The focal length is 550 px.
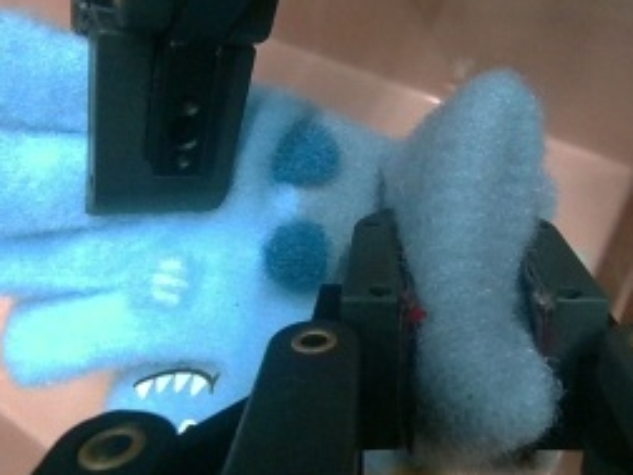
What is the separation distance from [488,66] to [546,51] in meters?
0.024

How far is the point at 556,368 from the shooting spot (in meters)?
0.066

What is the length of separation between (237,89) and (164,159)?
1.9 cm

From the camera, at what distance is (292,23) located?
0.211 metres

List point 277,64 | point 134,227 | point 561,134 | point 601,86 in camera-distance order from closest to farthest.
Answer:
point 134,227 → point 601,86 → point 561,134 → point 277,64

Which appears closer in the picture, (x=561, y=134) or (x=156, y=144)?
(x=156, y=144)

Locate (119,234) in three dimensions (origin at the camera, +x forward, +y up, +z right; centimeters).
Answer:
(11.5, 0.0, -3.8)

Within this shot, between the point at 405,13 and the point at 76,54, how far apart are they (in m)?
0.101

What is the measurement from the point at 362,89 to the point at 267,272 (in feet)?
0.391

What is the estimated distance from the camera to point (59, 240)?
0.114m

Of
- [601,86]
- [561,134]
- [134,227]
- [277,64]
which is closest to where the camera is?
[134,227]

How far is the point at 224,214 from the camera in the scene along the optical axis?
0.119 m

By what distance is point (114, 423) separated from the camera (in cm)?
6.4

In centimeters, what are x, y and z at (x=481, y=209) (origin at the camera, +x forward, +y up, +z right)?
(8.4, 0.4, 2.6)

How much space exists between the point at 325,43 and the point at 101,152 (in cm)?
13.3

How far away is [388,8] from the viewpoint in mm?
171

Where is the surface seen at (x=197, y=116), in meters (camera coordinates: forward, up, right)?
(0.097, 0.021, -0.020)

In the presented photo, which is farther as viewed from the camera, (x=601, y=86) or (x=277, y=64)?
(x=277, y=64)

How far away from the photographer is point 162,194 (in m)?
0.105

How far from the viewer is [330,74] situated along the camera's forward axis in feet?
0.704

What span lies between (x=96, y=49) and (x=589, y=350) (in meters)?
0.082

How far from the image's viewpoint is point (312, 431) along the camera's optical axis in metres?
0.053
